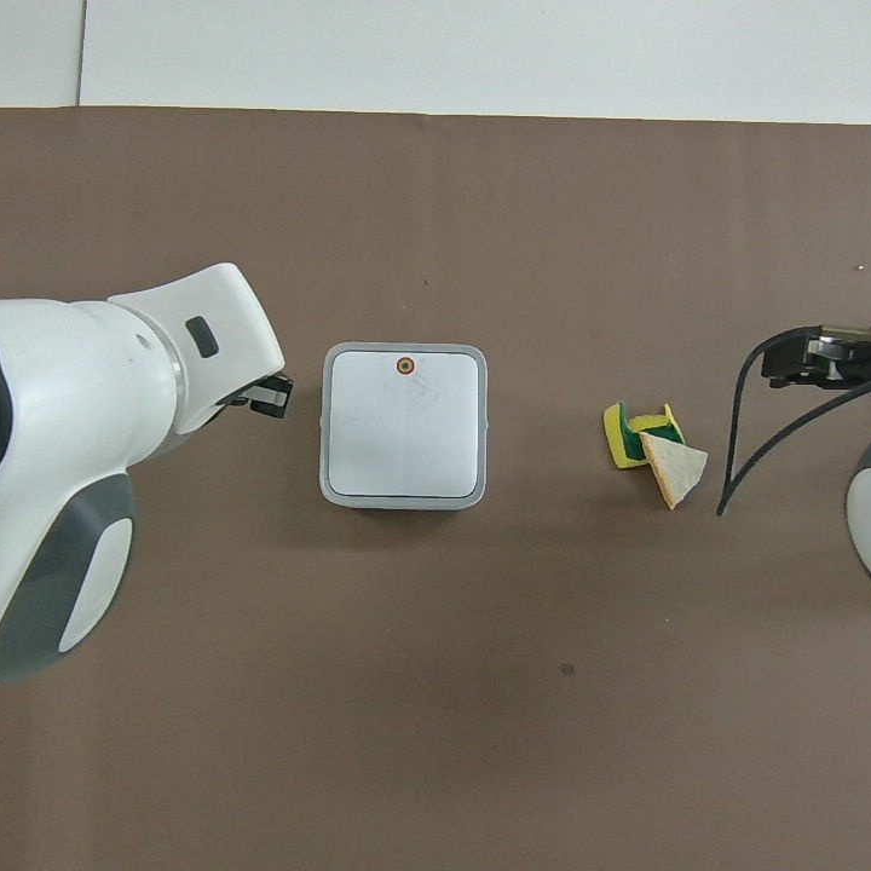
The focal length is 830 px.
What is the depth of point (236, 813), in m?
0.824
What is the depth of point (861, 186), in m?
0.927
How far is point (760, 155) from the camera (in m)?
0.928
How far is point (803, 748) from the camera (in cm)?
84.3
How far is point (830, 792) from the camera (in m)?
0.830
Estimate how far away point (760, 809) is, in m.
0.827
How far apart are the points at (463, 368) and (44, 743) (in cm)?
55.6
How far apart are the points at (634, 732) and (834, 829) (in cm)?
21.4
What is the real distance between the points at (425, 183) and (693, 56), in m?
0.342
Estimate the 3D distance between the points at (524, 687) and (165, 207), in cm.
64.4
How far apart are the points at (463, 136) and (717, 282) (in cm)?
32.4
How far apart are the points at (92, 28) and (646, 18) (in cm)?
63.5
